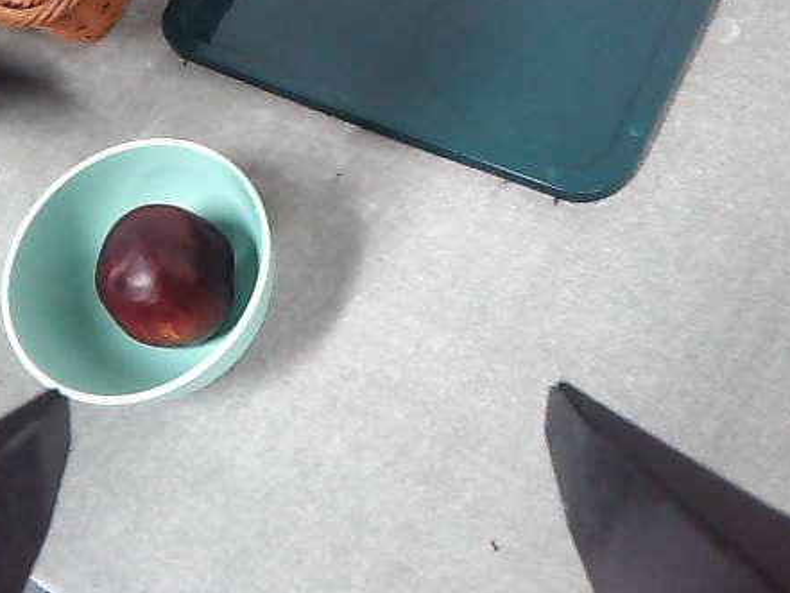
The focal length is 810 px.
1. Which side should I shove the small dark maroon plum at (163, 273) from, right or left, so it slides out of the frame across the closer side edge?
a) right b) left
a)
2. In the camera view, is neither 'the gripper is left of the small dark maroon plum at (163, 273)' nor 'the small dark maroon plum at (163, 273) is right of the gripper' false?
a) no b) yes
a)
